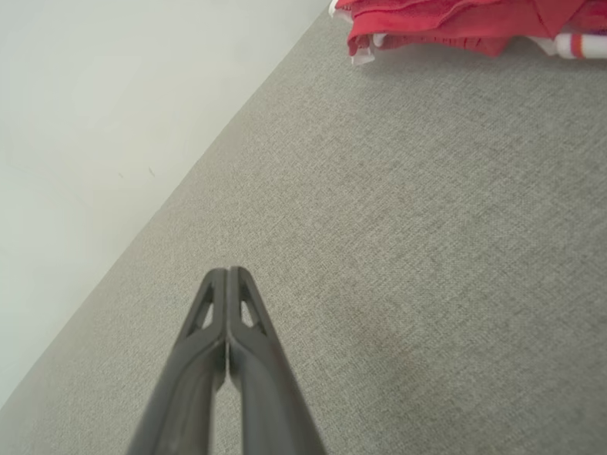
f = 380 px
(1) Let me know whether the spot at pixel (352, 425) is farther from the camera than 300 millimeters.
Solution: no
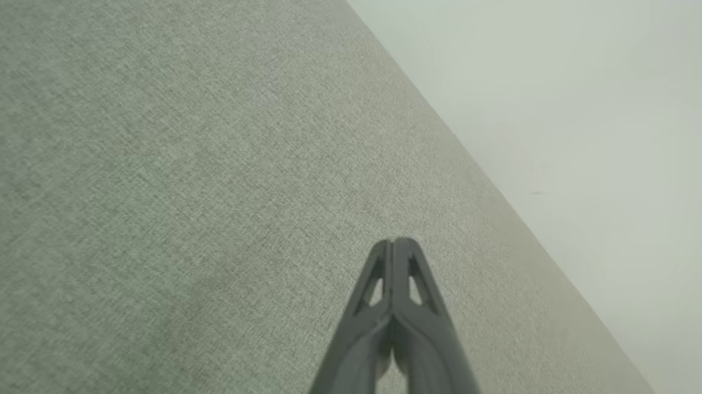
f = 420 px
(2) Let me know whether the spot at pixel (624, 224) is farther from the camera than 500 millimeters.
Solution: yes
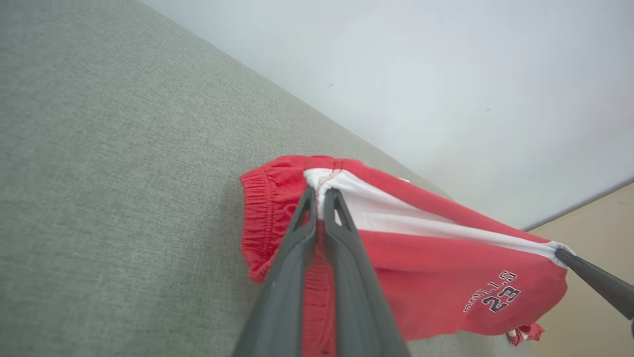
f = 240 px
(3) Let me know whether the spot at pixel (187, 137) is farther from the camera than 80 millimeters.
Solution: yes
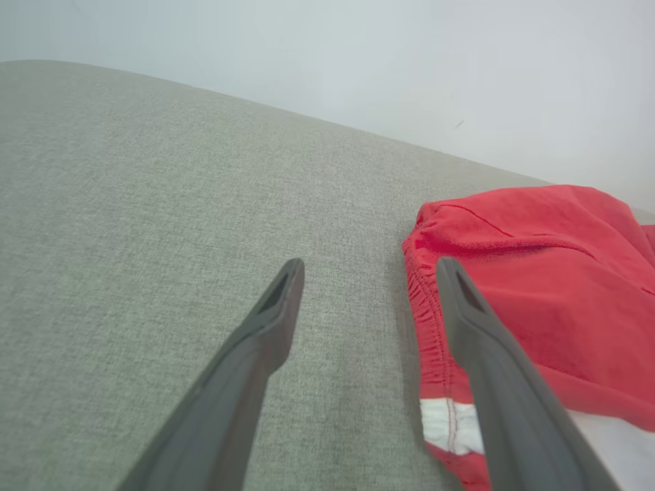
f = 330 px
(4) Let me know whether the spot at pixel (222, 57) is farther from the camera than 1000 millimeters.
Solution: no
